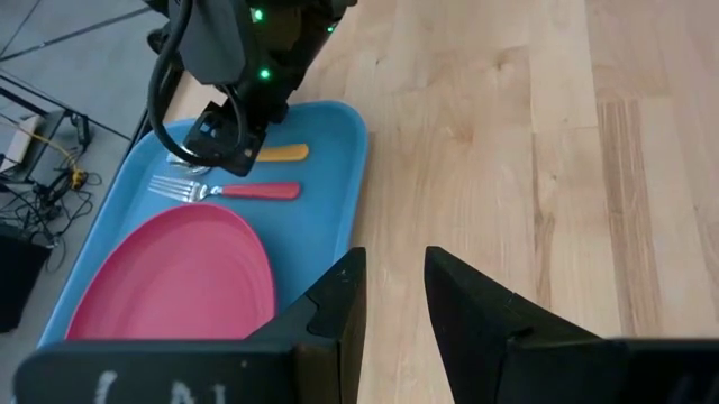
### Would you agree or disagree that, from the camera's view, the red handle at (x=273, y=190) is not on the gripper's left?
1: agree
2: disagree
2

### Scanning this image left to right, as in English, would you reach the fork at (x=188, y=191) after or before the centre?
1: after
2: before
2

